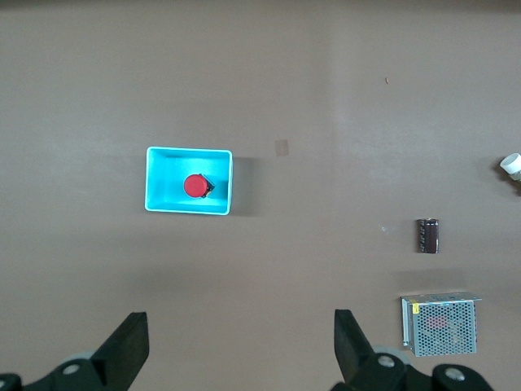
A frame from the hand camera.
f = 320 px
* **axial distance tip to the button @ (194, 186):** 0.355 meters.
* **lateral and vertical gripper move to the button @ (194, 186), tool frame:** Left 0.101 meters; up 0.051 meters.
